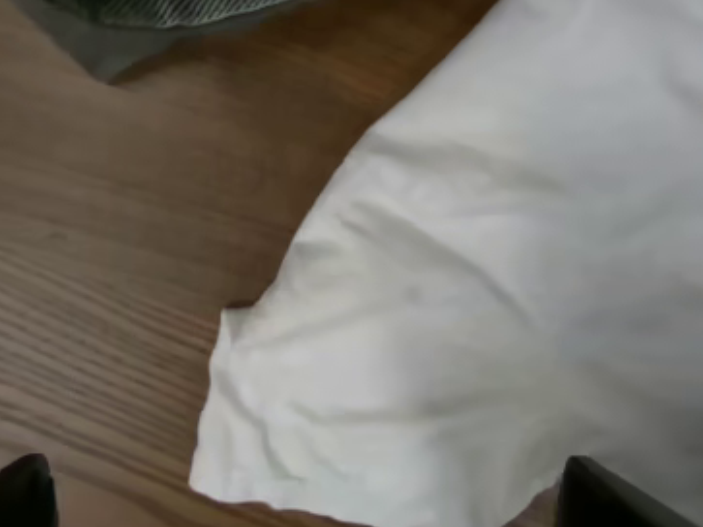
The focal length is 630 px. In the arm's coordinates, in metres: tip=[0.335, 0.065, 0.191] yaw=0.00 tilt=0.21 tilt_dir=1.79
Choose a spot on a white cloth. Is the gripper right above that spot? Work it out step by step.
White cloth: pixel (605, 274)
Going straight down, the gripper lands at: (329, 229)
Gap right in the picture ≈ 0.128 m
Gap up in the picture ≈ -0.019 m
Picture right, in the arm's axes = (cos(yaw), sin(yaw)) = (cos(0.00), sin(0.00)) = (1.000, 0.000)
Picture up, in the arm's axes = (-sin(yaw), cos(yaw)) = (0.000, 1.000)
Move = gap right × picture right + gap up × picture up = 0.128 × (1.000, 0.000) + (-0.019) × (0.000, 1.000) = (0.128, -0.019) m
Target = tip + move = (0.335, 0.065) + (0.128, -0.019) = (0.463, 0.046) m
Distance to move = √(0.128² + (-0.019)²) = 0.129 m
Lined up (within 0.02 m)? 0.129 ≥ 0.02, so no
